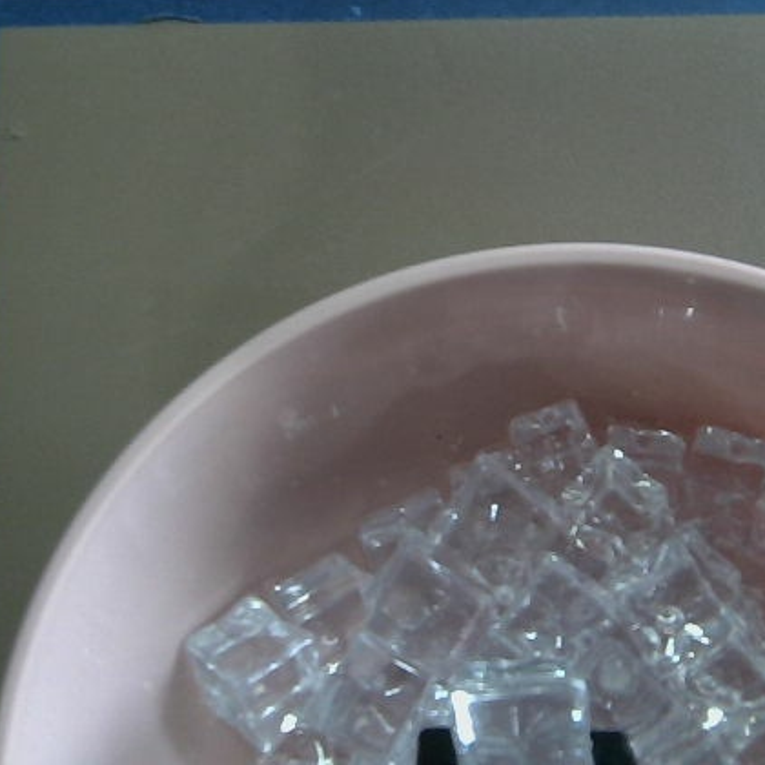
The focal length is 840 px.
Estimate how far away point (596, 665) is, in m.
0.181
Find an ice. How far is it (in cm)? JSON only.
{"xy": [257, 665], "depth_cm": 19.3}
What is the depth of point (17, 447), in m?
0.248
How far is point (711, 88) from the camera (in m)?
0.232
